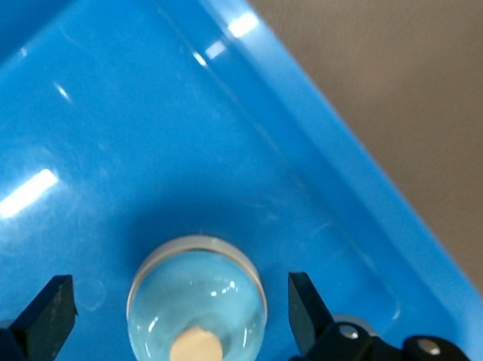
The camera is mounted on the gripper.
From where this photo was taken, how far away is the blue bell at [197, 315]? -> 13.8 cm
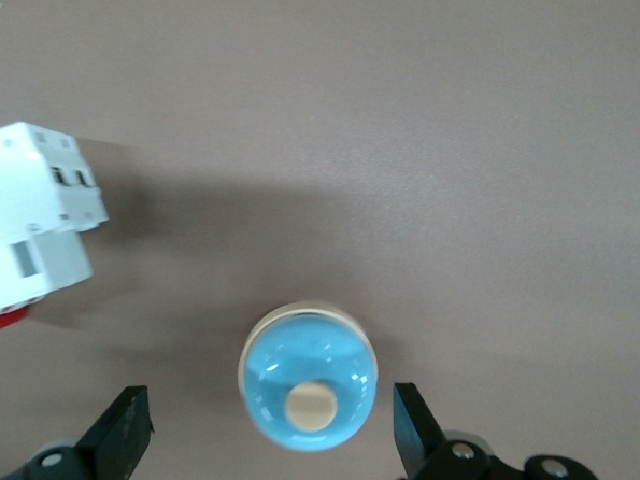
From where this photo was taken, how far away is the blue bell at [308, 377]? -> 16.8 cm
